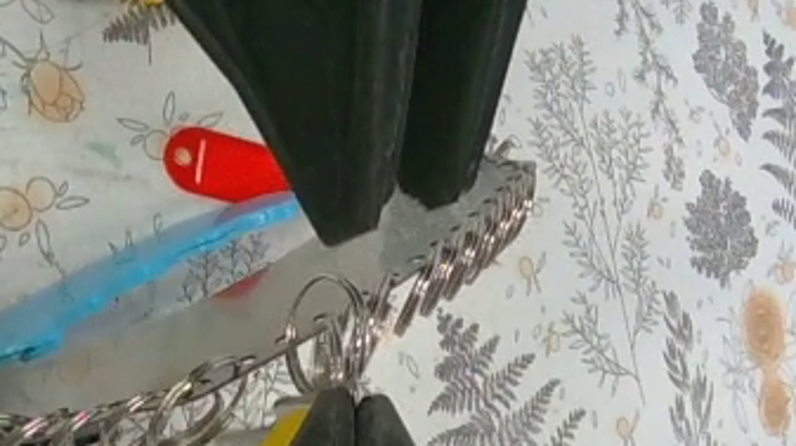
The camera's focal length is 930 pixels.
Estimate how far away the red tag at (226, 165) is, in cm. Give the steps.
True size: about 2.3 cm
Edges: (217, 201), (235, 135)
Size in pixels = sqrt((235 - 217)^2 + (201 - 135)^2) = 68 px
Distance from the camera = focal length * true size / size in pixels = 930 * 2.3 / 68 = 31.5 cm
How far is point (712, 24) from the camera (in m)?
0.486
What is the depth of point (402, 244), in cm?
16.2
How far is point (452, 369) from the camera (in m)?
0.354
